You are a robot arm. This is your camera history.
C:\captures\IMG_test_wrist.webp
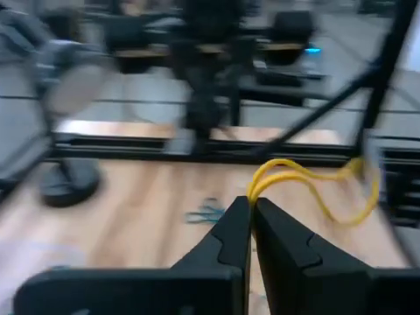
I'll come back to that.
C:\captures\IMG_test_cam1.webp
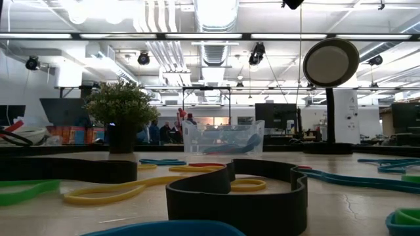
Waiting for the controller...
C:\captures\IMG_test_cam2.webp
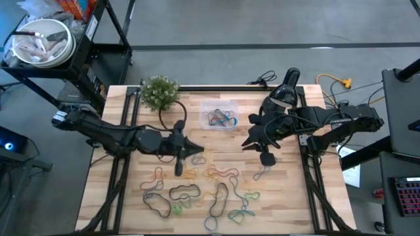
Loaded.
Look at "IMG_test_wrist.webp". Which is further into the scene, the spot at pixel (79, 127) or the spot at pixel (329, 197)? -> the spot at pixel (79, 127)
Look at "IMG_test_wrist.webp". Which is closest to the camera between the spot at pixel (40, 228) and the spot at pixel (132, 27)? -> the spot at pixel (132, 27)
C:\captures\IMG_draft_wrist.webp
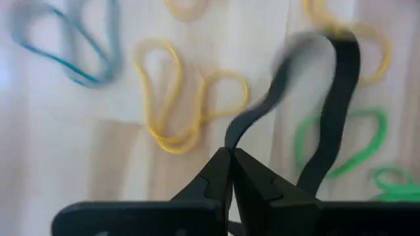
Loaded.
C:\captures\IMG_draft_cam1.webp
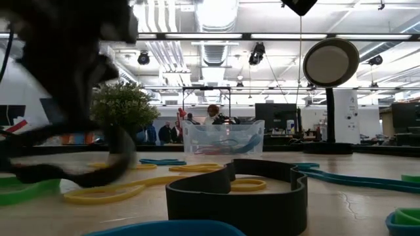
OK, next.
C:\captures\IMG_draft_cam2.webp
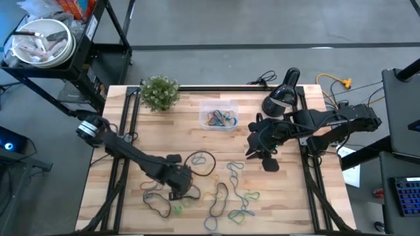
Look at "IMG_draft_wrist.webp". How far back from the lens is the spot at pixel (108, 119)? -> 153 mm
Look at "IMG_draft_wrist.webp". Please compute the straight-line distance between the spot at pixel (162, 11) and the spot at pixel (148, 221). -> 148 mm
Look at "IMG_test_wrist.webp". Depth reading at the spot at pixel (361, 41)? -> 3712 mm
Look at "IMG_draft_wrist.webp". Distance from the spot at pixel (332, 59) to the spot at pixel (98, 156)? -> 182 mm
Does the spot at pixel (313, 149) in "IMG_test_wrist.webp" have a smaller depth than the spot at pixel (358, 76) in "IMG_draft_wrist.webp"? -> no
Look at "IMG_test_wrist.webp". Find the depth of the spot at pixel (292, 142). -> 728 mm
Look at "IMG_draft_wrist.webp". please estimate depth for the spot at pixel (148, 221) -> 36 mm
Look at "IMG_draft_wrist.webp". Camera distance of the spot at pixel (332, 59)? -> 150 mm
